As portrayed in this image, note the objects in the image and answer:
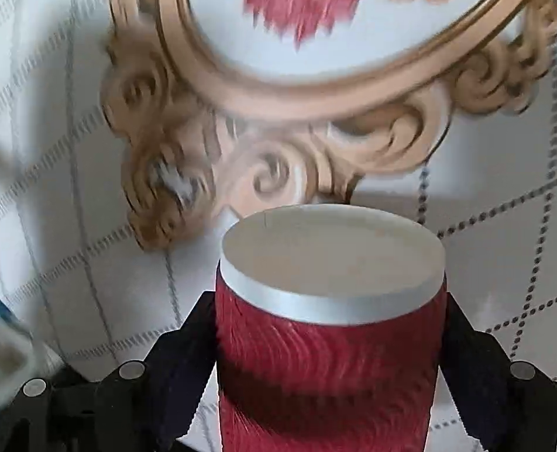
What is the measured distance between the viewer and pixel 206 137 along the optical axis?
16.1 cm

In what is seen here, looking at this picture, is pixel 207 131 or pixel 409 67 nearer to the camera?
pixel 409 67

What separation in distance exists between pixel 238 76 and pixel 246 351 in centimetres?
11.3

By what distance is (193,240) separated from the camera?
181mm

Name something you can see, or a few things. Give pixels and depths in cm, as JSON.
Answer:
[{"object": "dark red ribbed paper cup", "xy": [329, 410], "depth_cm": 7.8}]

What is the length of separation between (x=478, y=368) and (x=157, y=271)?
0.17 metres

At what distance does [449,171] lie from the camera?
137mm

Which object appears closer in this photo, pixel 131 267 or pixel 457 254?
pixel 457 254

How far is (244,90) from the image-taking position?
147mm

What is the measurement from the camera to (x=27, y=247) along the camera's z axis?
0.748 feet

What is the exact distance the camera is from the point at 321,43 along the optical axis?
133mm

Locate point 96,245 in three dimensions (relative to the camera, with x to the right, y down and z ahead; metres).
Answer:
(-0.112, 0.013, 0.201)

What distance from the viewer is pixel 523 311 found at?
0.15 meters

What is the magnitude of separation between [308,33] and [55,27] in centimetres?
15.8

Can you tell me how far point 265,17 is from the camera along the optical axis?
134mm

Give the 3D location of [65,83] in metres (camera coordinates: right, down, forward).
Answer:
(-0.128, -0.080, 0.173)

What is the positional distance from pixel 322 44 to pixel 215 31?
0.160 feet

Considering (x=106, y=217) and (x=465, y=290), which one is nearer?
(x=465, y=290)
